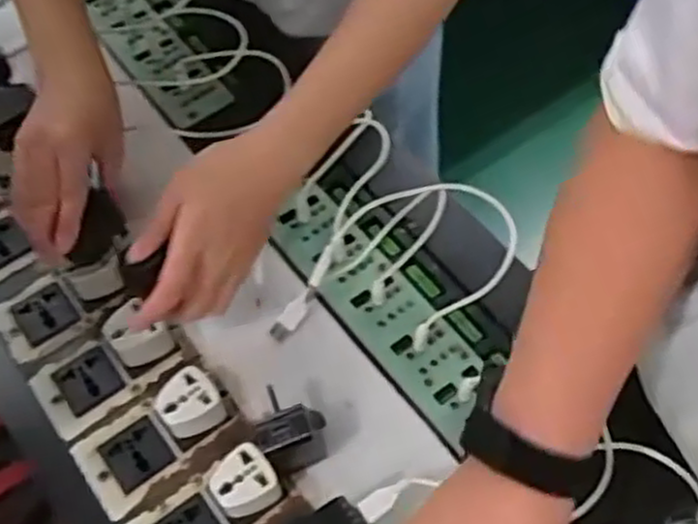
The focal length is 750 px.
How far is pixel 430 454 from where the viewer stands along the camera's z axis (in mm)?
508

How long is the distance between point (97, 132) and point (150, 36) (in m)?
0.20

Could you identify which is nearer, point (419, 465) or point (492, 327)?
point (419, 465)

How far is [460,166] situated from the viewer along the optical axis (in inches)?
65.54

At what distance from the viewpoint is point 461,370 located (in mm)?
550

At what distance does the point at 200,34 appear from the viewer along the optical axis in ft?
2.47

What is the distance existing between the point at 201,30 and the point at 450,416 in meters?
0.45

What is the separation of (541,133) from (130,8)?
1044 mm

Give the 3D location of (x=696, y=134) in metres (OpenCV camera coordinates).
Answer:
(0.153, -0.056, 0.325)

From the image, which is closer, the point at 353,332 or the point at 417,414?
the point at 417,414

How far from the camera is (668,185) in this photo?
36.6 cm

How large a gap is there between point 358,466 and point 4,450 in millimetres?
285

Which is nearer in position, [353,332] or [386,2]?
[386,2]

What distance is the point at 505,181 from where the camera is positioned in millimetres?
1634

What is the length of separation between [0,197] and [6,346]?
14.2 cm

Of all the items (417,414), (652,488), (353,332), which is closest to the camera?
(652,488)

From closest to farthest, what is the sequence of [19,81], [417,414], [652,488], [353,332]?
[652,488] → [417,414] → [353,332] → [19,81]

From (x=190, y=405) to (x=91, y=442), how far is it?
0.08 meters

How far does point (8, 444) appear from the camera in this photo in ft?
1.95

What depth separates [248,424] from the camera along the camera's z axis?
538 mm

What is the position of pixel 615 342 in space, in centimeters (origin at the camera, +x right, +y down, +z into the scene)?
(14.0, 4.2, 38.6)

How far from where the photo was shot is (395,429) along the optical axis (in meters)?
0.52

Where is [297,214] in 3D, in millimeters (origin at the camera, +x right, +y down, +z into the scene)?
(-42, -39, 629)
